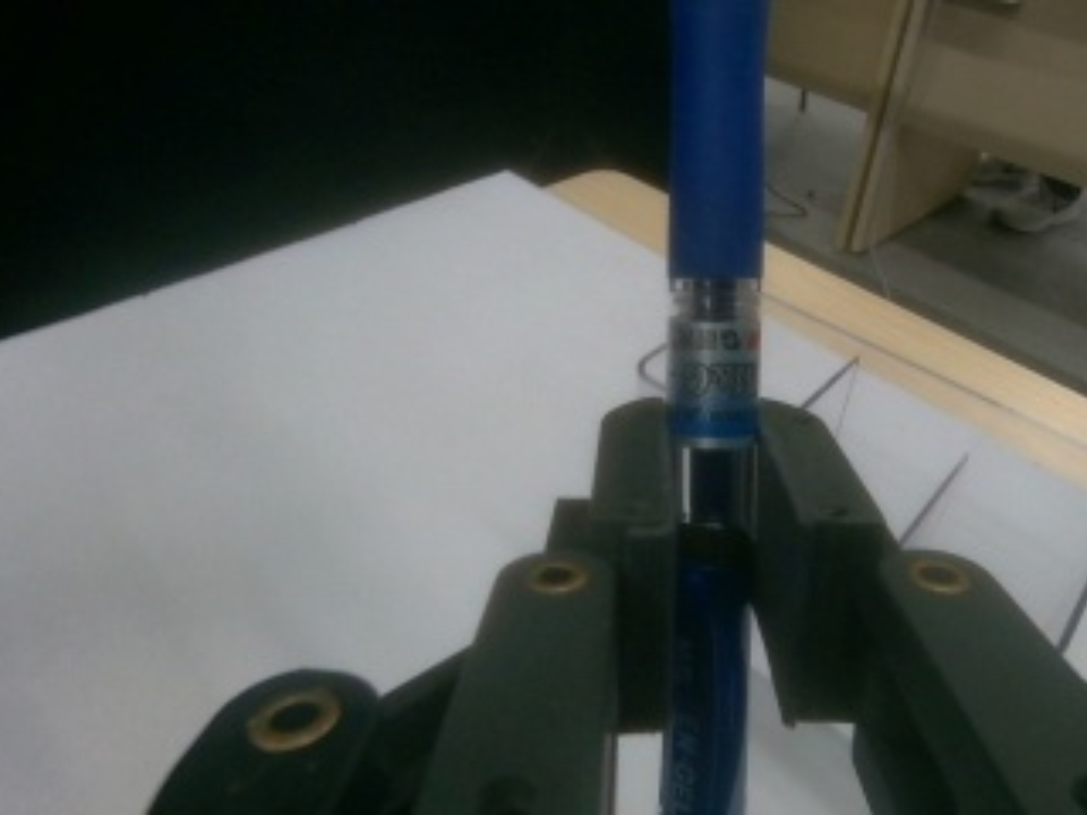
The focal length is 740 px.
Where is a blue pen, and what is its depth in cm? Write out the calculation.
Pixel: (708, 242)
Edge pixels: (670, 406), (755, 408)
Apparent size = √((755 - 670)² + (408 - 406)²) = 85 px
Real size ≈ 1.1 cm
Distance from the camera = focal length · real size / apparent size = 740 · 1.1 / 85 = 9.6 cm
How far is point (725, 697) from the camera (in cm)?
9.1
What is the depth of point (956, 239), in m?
1.90
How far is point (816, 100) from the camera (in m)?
2.58
